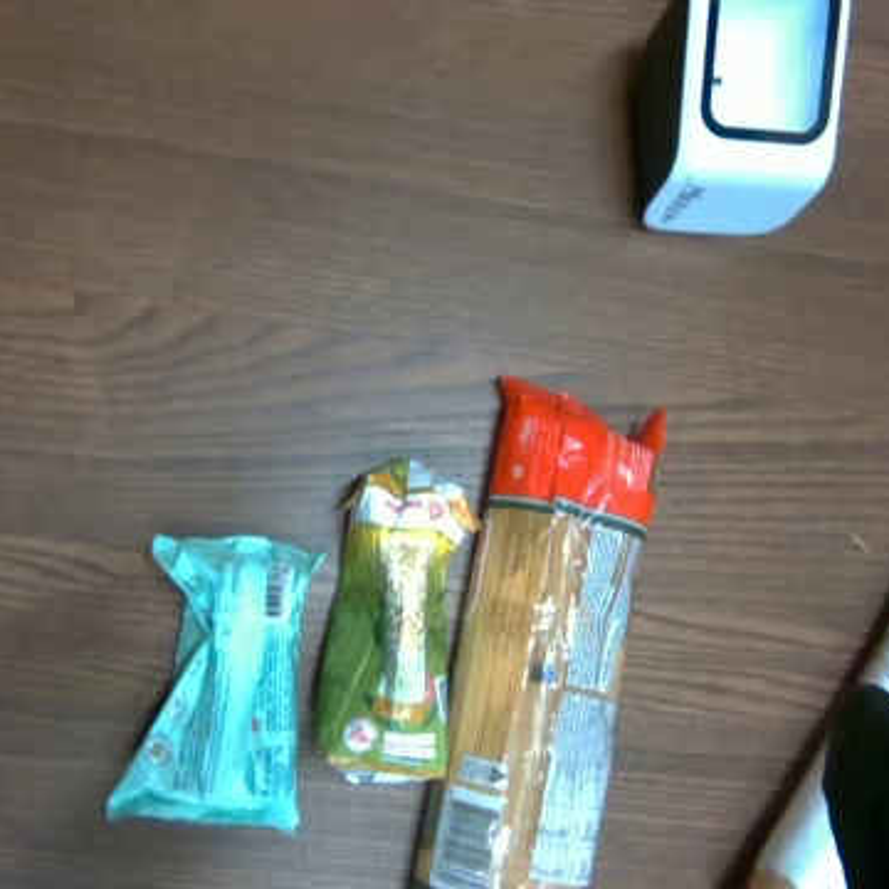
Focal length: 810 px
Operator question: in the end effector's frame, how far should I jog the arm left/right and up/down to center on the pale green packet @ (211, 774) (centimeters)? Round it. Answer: left 8cm and down 20cm
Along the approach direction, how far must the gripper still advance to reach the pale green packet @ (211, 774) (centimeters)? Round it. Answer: 17cm
